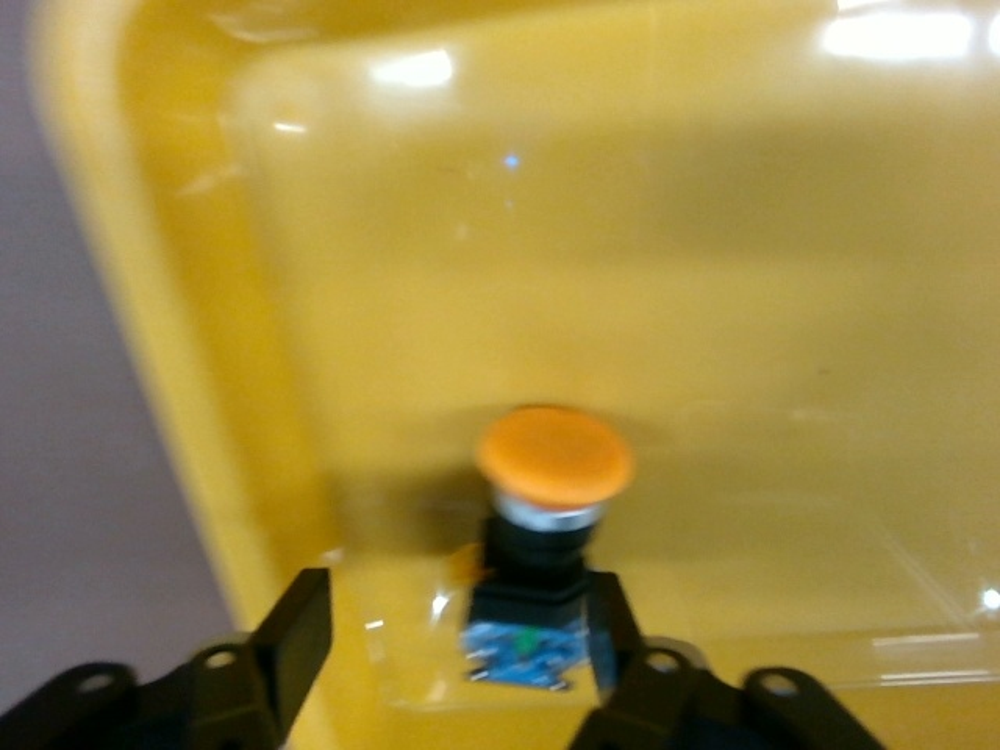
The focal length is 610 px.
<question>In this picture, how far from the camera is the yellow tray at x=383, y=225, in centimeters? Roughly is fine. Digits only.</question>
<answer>15</answer>
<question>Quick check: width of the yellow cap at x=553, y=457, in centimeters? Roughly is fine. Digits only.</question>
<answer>4</answer>
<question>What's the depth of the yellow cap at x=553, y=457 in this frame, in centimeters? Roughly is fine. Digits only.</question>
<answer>15</answer>
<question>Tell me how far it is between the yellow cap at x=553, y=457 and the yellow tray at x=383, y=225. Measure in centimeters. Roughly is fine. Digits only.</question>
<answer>7</answer>
